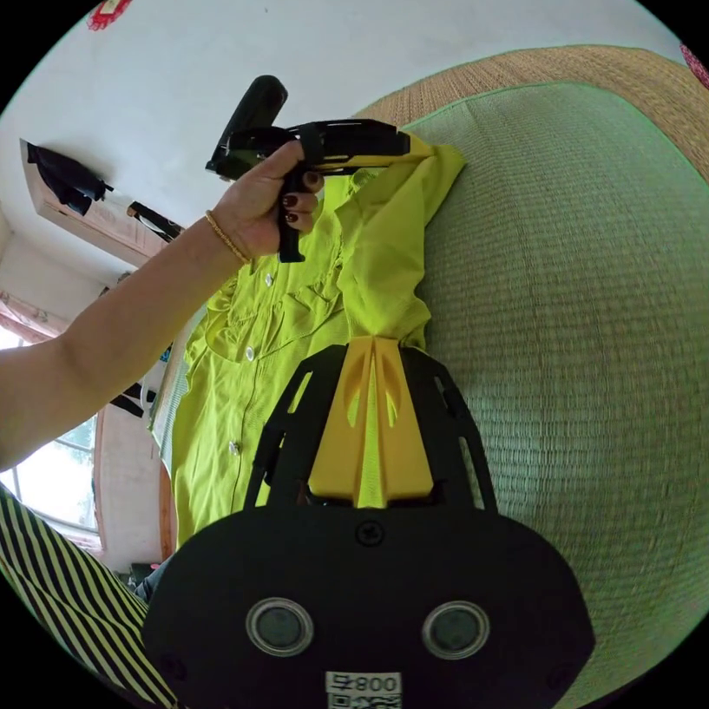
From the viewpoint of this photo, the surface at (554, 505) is 0.081 meters away.
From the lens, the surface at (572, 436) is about 0.086 meters away.
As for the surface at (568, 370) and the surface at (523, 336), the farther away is the surface at (523, 336).
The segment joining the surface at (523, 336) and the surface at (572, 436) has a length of 0.061 meters.
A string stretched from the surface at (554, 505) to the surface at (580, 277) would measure 0.126 meters.
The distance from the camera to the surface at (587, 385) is 0.087 meters.
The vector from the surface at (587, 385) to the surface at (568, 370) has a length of 0.013 meters.
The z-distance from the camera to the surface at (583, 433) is 0.082 meters.
